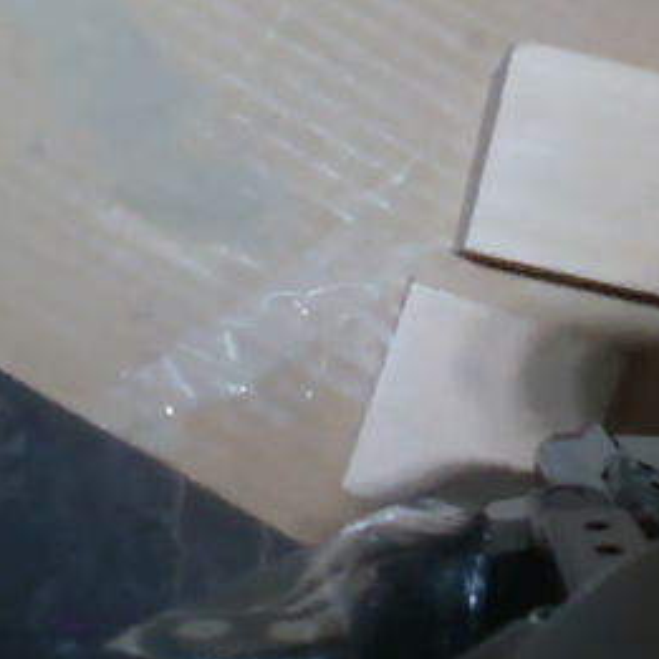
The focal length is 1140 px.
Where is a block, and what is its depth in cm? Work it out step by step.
Location: (604, 130)
Opposite edges: (566, 280), (620, 65)
Size in the image = √((620 - 566)² + (280 - 65)²) = 222 px
Actual size ≈ 4.9 cm
Depth = focal length × actual size / size in the image = 1140 × 4.9 / 222 = 25.2 cm
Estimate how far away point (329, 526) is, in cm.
30.0
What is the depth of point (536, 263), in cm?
25.1
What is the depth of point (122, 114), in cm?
30.1
